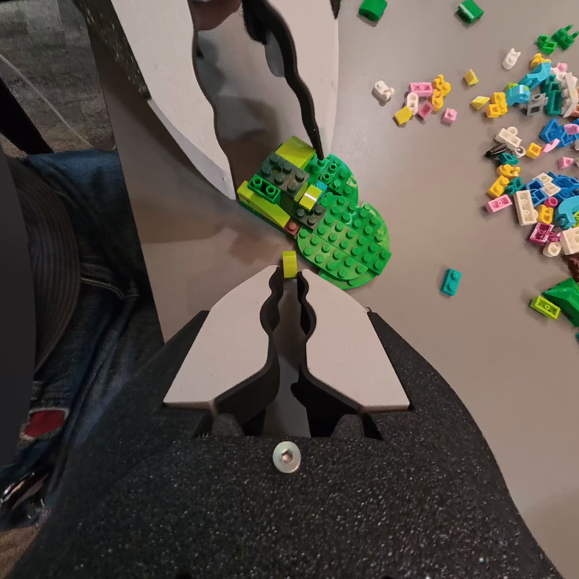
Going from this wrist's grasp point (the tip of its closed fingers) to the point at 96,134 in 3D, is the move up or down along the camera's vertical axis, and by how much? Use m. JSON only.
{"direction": "up", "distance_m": 0.562}

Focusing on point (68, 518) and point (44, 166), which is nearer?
point (68, 518)

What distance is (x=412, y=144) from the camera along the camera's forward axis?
173 millimetres

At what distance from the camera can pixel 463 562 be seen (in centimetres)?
3.8

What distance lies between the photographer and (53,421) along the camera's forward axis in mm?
186

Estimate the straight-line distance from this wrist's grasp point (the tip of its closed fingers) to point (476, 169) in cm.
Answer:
15.7

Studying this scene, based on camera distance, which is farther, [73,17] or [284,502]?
[73,17]

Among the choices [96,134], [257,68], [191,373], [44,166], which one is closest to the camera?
[191,373]

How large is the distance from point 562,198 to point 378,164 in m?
0.132

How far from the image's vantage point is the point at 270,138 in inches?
6.40

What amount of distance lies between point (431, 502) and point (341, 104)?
213 millimetres

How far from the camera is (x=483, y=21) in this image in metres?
0.197

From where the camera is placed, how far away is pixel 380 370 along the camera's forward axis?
0.236 feet

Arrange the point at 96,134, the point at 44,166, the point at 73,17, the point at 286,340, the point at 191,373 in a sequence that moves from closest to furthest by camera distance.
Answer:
the point at 191,373 < the point at 286,340 < the point at 44,166 < the point at 96,134 < the point at 73,17

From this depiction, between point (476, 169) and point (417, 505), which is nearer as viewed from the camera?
point (417, 505)

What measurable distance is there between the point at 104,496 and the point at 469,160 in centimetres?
24.8

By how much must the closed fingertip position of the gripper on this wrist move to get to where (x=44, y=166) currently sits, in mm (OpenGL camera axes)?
(-261, 121, -115)

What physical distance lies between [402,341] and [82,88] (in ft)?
4.608

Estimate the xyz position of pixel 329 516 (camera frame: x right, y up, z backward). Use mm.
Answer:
(7, -39, -42)

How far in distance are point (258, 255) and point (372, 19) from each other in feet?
0.674

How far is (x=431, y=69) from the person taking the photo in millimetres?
184

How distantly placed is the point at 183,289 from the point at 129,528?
0.114m

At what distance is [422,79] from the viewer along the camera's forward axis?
182mm

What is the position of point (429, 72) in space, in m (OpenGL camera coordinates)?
(0.106, 0.164, -0.184)

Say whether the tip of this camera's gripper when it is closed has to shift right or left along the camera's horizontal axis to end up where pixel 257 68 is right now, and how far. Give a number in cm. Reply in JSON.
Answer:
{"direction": "left", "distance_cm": 2.3}

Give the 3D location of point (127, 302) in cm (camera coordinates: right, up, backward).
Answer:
(-17.2, -1.4, -25.7)

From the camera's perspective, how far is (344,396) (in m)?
0.065
